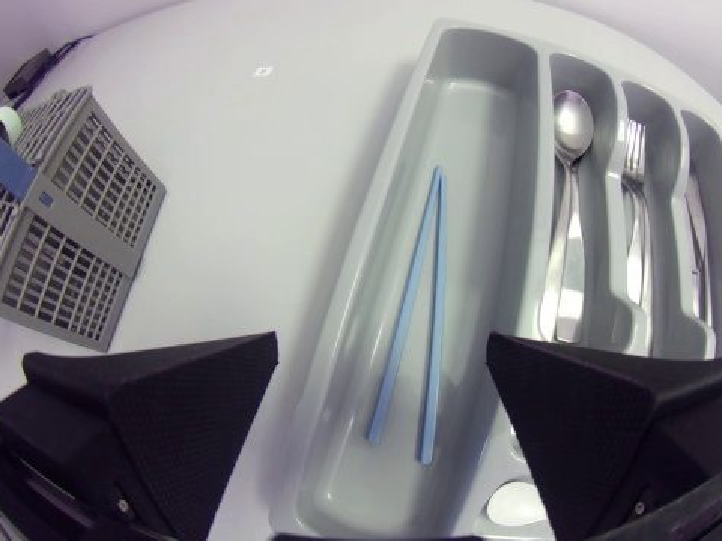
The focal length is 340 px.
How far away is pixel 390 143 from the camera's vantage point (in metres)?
0.171

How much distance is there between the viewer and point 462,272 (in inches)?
7.70

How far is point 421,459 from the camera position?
0.520 feet

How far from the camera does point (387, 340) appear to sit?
0.186 metres

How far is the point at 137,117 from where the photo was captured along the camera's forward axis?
29.6 centimetres

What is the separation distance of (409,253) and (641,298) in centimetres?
16.2

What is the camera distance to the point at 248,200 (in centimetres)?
23.3

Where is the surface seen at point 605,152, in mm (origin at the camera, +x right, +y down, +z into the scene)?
(172, -83, 187)

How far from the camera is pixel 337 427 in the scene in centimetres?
16.5

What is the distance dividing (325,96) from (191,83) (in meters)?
0.173

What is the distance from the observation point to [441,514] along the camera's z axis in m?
0.137

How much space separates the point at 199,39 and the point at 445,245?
42.7 centimetres

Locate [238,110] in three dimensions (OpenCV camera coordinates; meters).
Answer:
(-0.114, -0.143, 0.272)

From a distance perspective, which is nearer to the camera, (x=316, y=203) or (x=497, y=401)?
(x=497, y=401)

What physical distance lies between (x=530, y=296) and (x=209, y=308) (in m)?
0.186

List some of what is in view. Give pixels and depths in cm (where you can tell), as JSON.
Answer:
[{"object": "knife", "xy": [695, 226]}, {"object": "spoon", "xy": [567, 196], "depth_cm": 20.0}, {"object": "fork", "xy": [634, 211], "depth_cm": 18.9}]

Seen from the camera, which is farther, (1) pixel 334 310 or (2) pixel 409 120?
(2) pixel 409 120

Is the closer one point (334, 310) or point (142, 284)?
point (334, 310)
